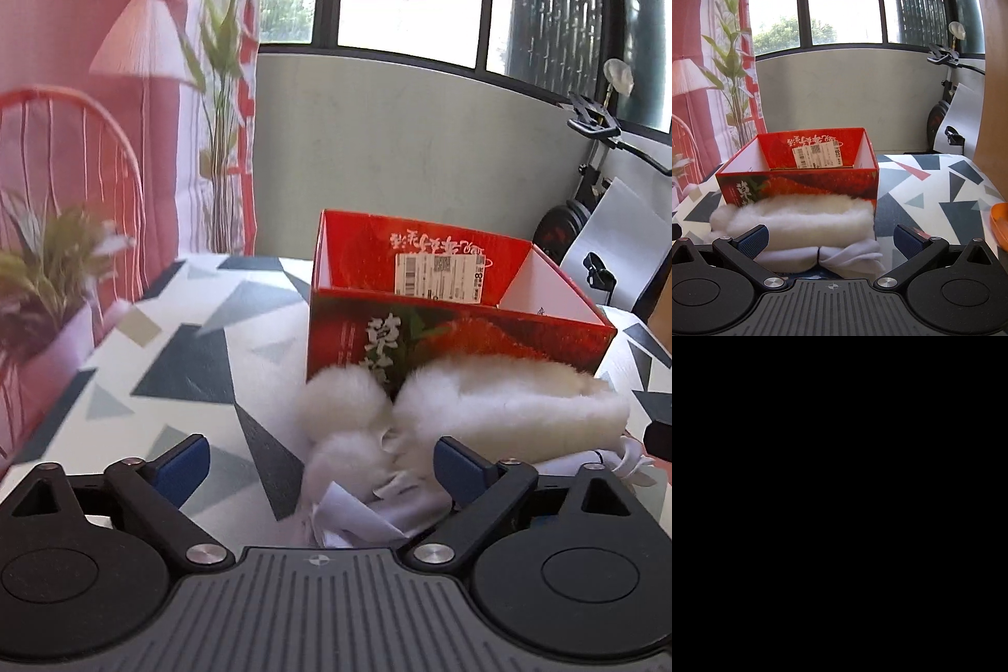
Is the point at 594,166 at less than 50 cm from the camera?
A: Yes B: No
B
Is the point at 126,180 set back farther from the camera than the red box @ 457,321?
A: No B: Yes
B
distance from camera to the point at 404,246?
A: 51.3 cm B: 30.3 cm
A
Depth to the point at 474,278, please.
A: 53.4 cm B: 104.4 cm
A
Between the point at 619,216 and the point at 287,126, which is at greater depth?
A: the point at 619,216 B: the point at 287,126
B
